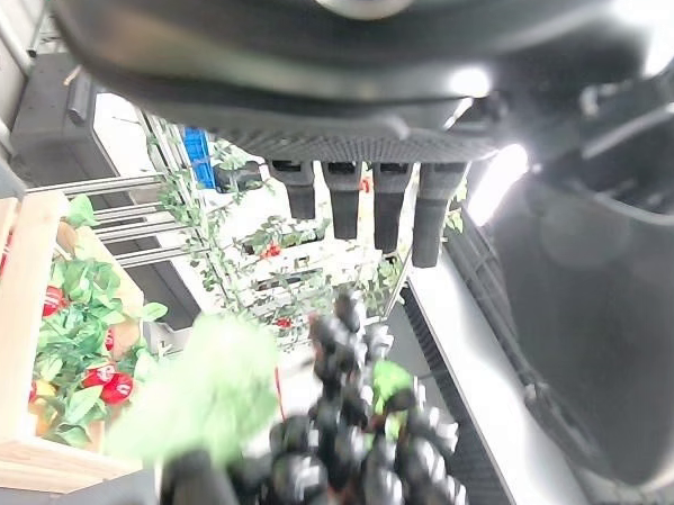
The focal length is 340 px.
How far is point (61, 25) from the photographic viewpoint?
4.9cm

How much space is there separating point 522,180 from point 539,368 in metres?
0.048

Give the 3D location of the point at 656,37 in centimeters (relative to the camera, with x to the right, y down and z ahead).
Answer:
(4.2, -2.8, 4.2)

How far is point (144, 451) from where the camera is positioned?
0.202 m

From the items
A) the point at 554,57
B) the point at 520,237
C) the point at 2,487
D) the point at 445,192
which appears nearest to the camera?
the point at 554,57

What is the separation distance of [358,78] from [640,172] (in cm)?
4.9

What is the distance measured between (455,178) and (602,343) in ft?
0.239

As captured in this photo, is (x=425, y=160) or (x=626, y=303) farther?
(x=425, y=160)

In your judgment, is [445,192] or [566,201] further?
[445,192]

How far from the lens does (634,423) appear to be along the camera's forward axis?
0.233 feet

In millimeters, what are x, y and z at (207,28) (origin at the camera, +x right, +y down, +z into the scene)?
(-16, -28, 45)

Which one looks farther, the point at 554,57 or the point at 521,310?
the point at 521,310

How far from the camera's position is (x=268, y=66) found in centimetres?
4.9

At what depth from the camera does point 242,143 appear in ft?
0.241

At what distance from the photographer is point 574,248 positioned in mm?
61

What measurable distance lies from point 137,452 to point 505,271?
22.9cm

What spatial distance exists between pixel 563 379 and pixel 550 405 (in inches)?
0.55

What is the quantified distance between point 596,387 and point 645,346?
0.016 meters

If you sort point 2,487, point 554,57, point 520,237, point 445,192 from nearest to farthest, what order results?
point 554,57 < point 520,237 < point 445,192 < point 2,487

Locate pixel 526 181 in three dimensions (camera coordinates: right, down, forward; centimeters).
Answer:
(3.7, -1.4, 6.6)

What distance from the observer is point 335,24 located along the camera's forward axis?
1.73 inches

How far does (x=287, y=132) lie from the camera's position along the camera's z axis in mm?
64

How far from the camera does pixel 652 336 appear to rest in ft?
0.188
